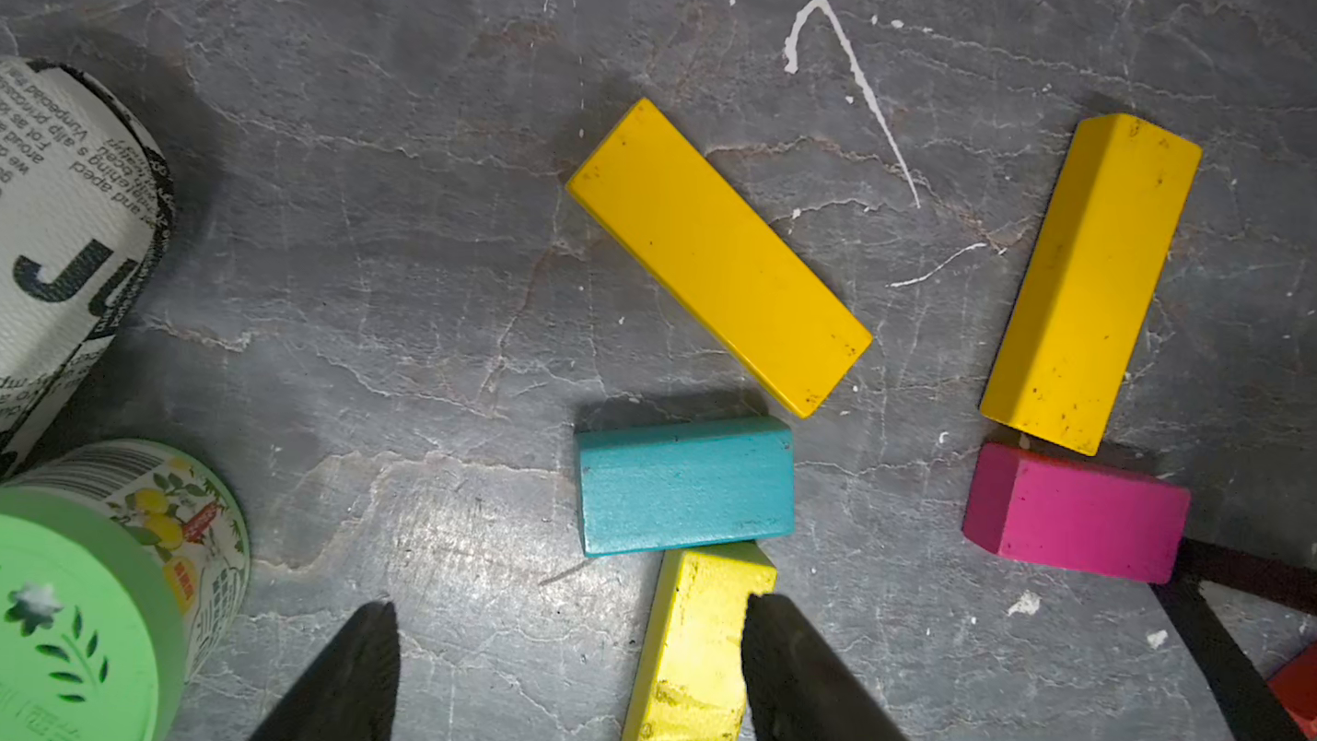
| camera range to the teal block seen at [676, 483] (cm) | 17.1 |
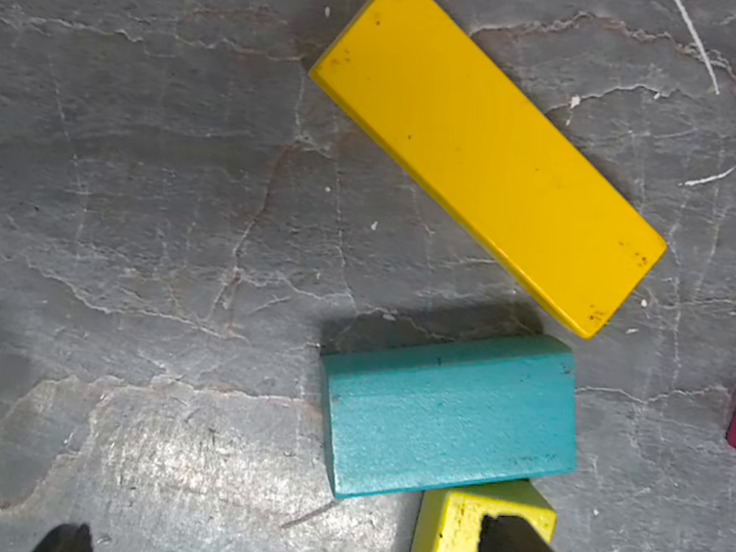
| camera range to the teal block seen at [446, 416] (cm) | 16.2 |
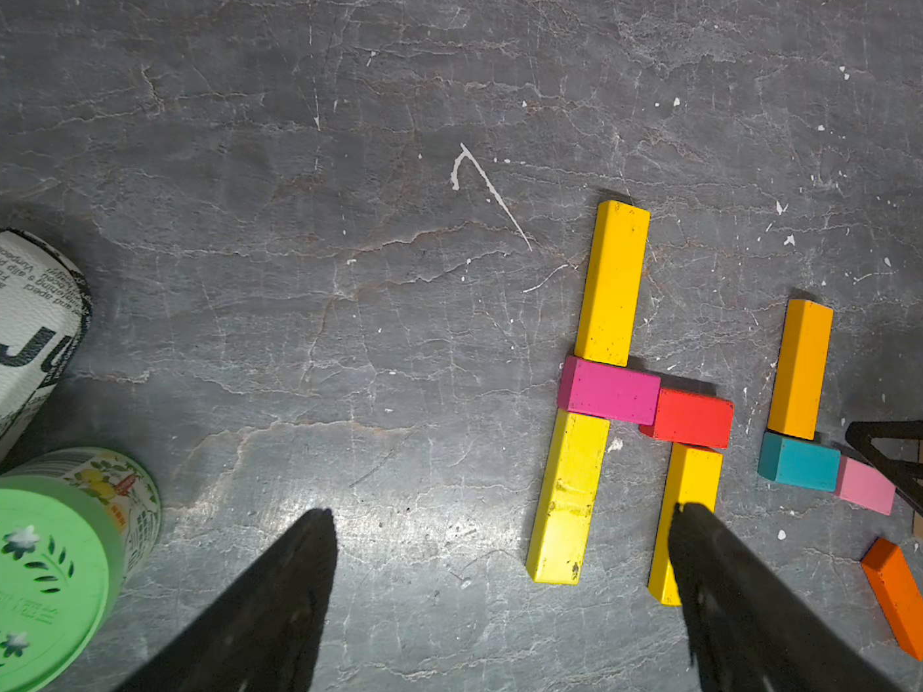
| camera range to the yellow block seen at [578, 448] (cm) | 25.3 |
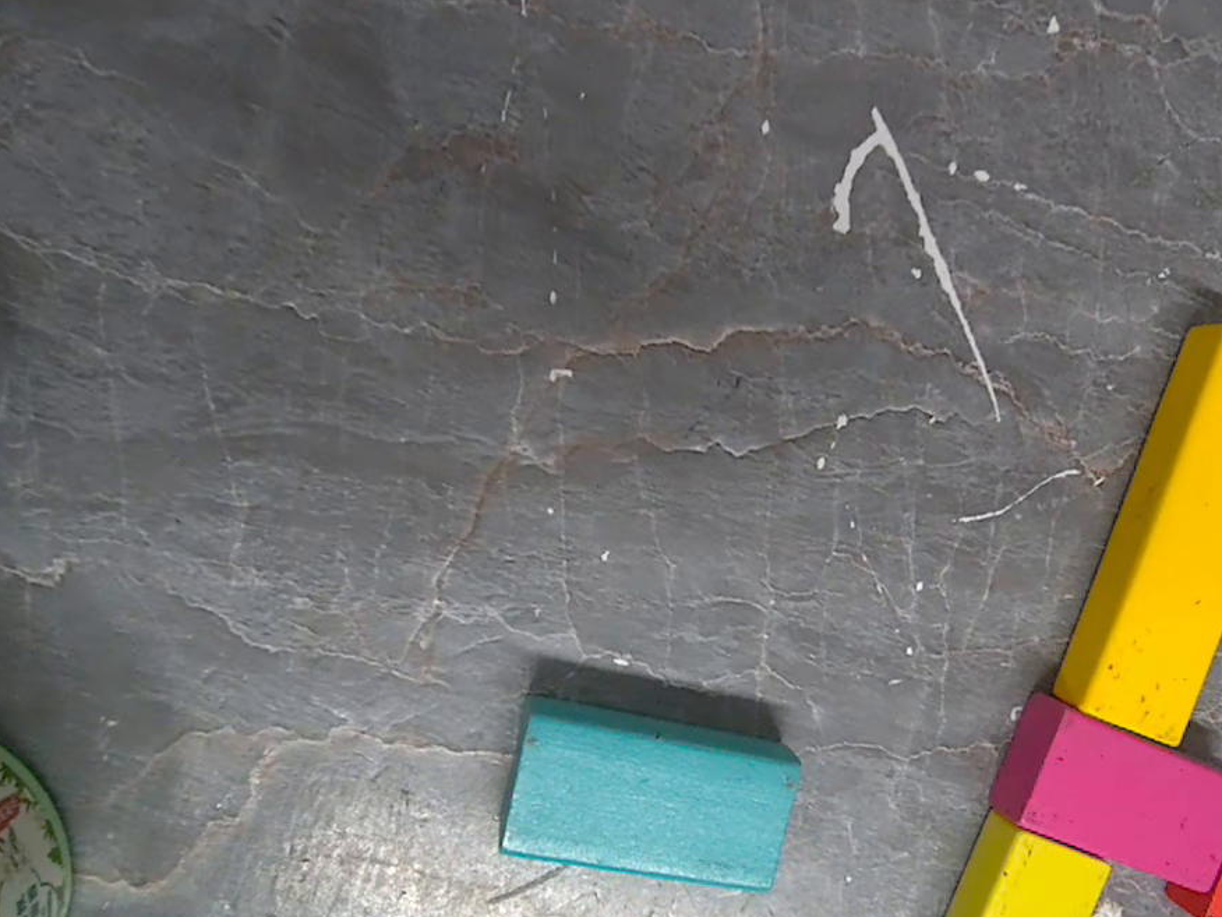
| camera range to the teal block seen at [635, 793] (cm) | 19.6 |
